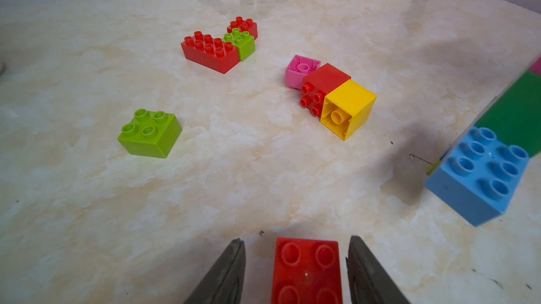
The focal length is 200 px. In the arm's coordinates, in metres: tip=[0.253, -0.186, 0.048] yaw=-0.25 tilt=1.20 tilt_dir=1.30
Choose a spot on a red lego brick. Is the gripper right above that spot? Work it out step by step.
Red lego brick: at (305, 294)
Where the gripper would land: (293, 250)
Gap right in the picture ≈ 0.004 m
Gap up in the picture ≈ -0.016 m
Picture right, in the arm's axes = (cos(yaw), sin(yaw)) = (cos(-0.25), sin(-0.25)) = (0.969, -0.247)
Picture up, in the arm's axes = (-sin(yaw), cos(yaw)) = (0.247, 0.969)
Move = gap right × picture right + gap up × picture up = 0.004 × (0.969, -0.247) + (-0.016) × (0.247, 0.969) = (0.000, -0.016) m
New position = tip + move = (0.253, -0.186) + (0.000, -0.016) = (0.253, -0.202) m
Distance to move = √(0.000² + (-0.016)²) = 0.016 m
Lined up (within 0.02 m)? 0.016 < 0.02, so yes
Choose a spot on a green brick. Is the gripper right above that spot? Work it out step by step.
Green brick: at (148, 137)
Where the gripper would land: (293, 250)
Gap right in the picture ≈ -0.110 m
Gap up in the picture ≈ 0.077 m
Picture right, in the arm's axes = (cos(yaw), sin(yaw)) = (cos(-0.25), sin(-0.25)) = (0.969, -0.247)
Picture up, in the arm's axes = (-sin(yaw), cos(yaw)) = (0.247, 0.969)
Move = gap right × picture right + gap up × picture up = -0.110 × (0.969, -0.247) + 0.077 × (0.247, 0.969) = (-0.088, 0.102) m
New position = tip + move = (0.253, -0.186) + (-0.088, 0.102) = (0.165, -0.084) m
Distance to move = √((-0.088)² + 0.102²) = 0.135 m
Lined up (within 0.02 m)? 0.135 ≥ 0.02, so no
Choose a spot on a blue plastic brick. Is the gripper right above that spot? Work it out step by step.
Blue plastic brick: at (475, 178)
Where the gripper would land: (293, 250)
Gap right in the picture ≈ 0.095 m
Gap up in the picture ≈ 0.028 m
Picture right, in the arm's axes = (cos(yaw), sin(yaw)) = (cos(-0.25), sin(-0.25)) = (0.969, -0.247)
Picture up, in the arm's axes = (-sin(yaw), cos(yaw)) = (0.247, 0.969)
Move = gap right × picture right + gap up × picture up = 0.095 × (0.969, -0.247) + 0.028 × (0.247, 0.969) = (0.099, 0.004) m
New position = tip + move = (0.253, -0.186) + (0.099, 0.004) = (0.352, -0.182) m
Distance to move = √(0.099² + 0.004²) = 0.099 m
Lined up (within 0.02 m)? 0.099 ≥ 0.02, so no
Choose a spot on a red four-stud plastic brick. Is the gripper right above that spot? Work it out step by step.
Red four-stud plastic brick: at (326, 78)
Where the gripper would land: (293, 250)
Gap right in the picture ≈ 0.033 m
Gap up in the picture ≈ 0.144 m
Picture right, in the arm's axes = (cos(yaw), sin(yaw)) = (cos(-0.25), sin(-0.25)) = (0.969, -0.247)
Picture up, in the arm's axes = (-sin(yaw), cos(yaw)) = (0.247, 0.969)
Move = gap right × picture right + gap up × picture up = 0.033 × (0.969, -0.247) + 0.144 × (0.247, 0.969) = (0.068, 0.131) m
New position = tip + move = (0.253, -0.186) + (0.068, 0.131) = (0.321, -0.055) m
Distance to move = √(0.068² + 0.131²) = 0.148 m
Lined up (within 0.02 m)? 0.148 ≥ 0.02, so no
